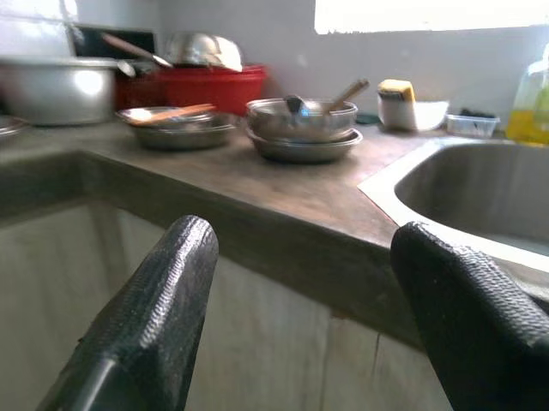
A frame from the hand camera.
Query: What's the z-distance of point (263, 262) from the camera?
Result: Approximately 34.3 centimetres.
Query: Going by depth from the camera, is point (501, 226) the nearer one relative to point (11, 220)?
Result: nope
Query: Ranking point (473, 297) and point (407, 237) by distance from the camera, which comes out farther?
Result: Point (407, 237), by depth.
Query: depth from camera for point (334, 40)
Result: That's 84.0 centimetres.
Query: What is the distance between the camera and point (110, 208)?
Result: It's about 55.7 centimetres away.
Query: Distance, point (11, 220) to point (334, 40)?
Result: Just about 75.2 centimetres.
